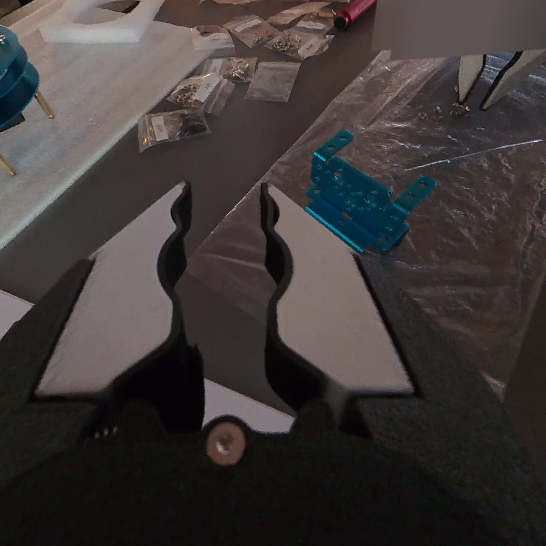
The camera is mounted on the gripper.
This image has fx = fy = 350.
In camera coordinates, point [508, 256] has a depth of 223 mm.
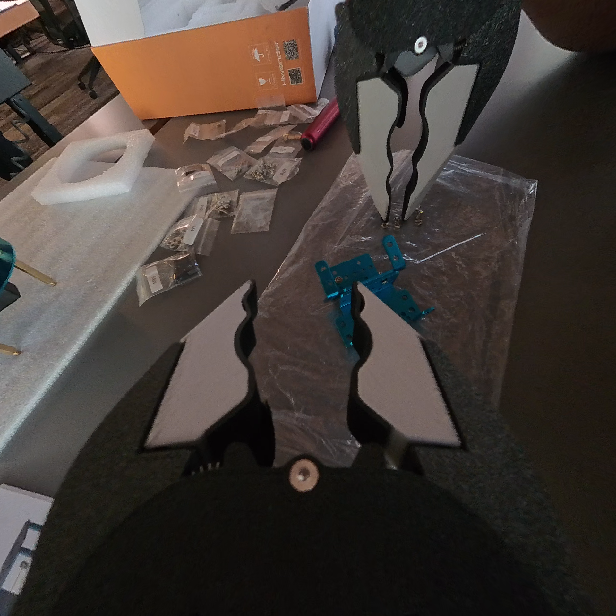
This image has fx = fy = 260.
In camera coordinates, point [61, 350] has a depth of 214 mm.
